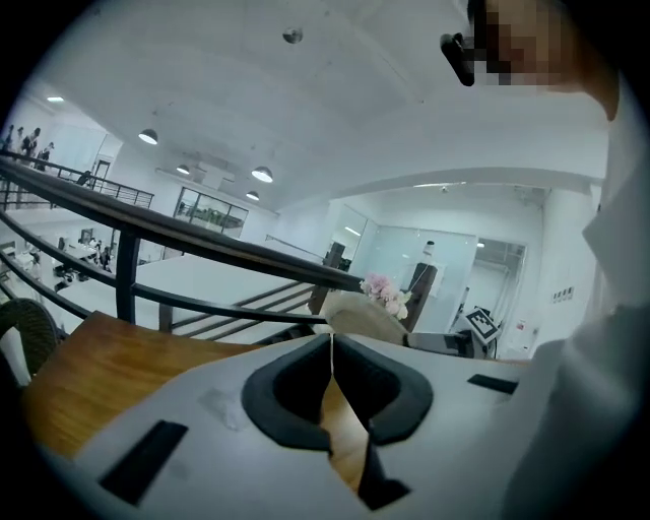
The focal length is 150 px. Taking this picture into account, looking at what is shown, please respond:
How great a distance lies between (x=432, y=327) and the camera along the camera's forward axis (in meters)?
2.411

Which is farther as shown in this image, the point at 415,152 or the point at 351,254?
the point at 351,254

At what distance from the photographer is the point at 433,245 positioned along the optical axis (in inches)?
41.48

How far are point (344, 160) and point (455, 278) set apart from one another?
299.4cm

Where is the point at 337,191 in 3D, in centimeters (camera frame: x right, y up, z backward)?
(17.3, 119.2, -258.5)

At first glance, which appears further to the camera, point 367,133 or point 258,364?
point 367,133

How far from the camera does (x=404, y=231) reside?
340.0 cm

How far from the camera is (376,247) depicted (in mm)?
3934

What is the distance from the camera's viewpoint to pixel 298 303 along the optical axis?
84.89 inches

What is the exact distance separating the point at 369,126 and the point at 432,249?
257.4cm

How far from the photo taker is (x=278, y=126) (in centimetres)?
263.1

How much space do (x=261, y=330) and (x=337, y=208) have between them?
2.794m

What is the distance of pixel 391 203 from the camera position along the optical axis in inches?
142.07

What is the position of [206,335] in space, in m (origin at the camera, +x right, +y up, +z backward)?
(-1.427, -0.907, -1.425)

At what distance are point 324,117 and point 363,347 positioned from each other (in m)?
3.464

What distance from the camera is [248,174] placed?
4.666 metres

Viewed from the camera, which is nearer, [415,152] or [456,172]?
[456,172]

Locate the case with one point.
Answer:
(364, 318)
